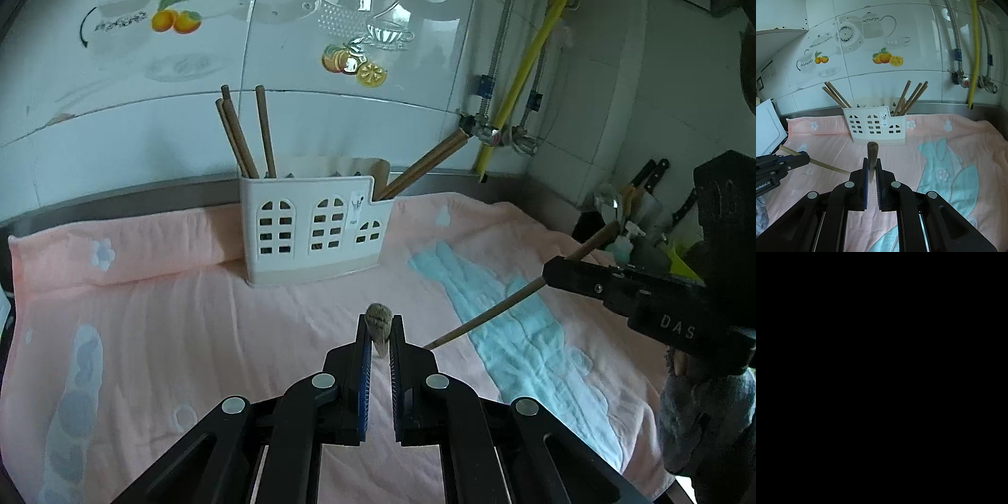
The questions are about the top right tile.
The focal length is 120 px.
How far does the camera sit from the pink towel seen at (x=967, y=139)?
a: 34.9 cm
b: 17.2 cm
c: 70.9 cm
-> a
Which has the lower depth value, pixel (x=783, y=204) or pixel (x=798, y=174)?
a: pixel (x=798, y=174)
b: pixel (x=783, y=204)
-> b
How much distance lies between the pink towel seen at (x=967, y=139) and pixel (x=848, y=33), point to point?
a: 475.9 cm
b: 55.0 cm
c: 231.9 cm
d: 113.0 cm
-> b
Which is farther away in this picture, pixel (x=971, y=117) or pixel (x=806, y=174)?
a: pixel (x=806, y=174)
b: pixel (x=971, y=117)
-> b
